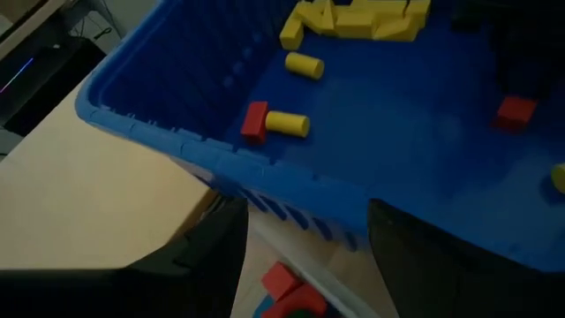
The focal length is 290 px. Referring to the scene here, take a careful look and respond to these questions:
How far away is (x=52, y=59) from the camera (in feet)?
5.040

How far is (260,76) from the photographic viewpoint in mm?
499

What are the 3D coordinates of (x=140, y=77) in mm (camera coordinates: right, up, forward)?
(-163, 96, 323)

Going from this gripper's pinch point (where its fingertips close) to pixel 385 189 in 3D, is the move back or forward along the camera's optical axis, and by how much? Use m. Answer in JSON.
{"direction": "forward", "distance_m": 0.238}

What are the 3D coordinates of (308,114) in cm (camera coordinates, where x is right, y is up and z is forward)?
(3.7, 7.3, 44.4)

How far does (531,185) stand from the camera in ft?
0.968

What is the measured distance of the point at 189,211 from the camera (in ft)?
1.545

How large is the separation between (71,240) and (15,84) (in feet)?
5.194

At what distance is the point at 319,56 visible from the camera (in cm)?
49.5

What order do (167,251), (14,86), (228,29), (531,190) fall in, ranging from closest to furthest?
(167,251), (531,190), (228,29), (14,86)

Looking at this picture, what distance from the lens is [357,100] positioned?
42.4 centimetres

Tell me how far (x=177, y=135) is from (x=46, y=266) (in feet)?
1.734

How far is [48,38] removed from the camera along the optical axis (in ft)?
5.583

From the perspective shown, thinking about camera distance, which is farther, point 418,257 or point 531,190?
point 531,190

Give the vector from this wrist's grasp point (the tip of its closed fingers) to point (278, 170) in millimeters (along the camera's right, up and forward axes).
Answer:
(-14, 14, 64)

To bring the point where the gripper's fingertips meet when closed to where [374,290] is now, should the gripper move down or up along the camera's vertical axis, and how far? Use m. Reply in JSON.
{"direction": "down", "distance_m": 0.121}

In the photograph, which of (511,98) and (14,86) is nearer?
(511,98)

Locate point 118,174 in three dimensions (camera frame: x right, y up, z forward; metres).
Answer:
(-0.342, -0.027, 0.586)

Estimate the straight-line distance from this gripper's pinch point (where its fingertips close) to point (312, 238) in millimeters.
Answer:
263

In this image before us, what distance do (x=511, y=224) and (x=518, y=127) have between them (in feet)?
0.365

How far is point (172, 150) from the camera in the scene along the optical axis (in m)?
0.211

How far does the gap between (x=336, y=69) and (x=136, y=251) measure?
1.464ft

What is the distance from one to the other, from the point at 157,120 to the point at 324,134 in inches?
8.87

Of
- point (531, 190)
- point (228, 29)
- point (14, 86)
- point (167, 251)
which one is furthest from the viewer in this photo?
point (14, 86)

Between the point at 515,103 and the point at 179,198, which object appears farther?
the point at 179,198

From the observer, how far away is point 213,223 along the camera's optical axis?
0.267 ft

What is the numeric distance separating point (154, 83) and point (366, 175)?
284 mm
